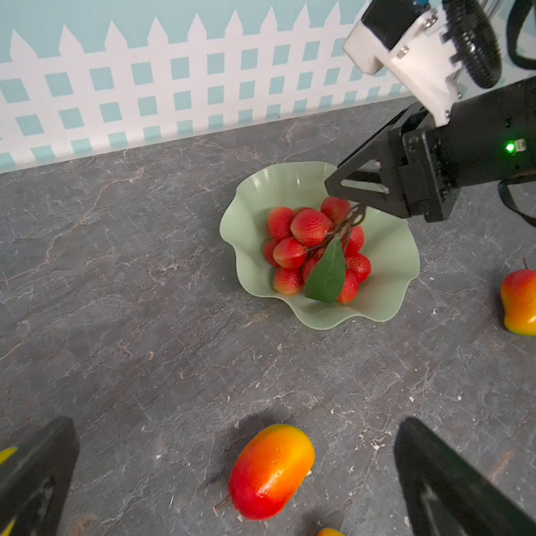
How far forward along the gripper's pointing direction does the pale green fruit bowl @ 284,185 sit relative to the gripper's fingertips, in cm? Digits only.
37.1
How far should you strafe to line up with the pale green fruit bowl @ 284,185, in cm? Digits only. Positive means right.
+7.3
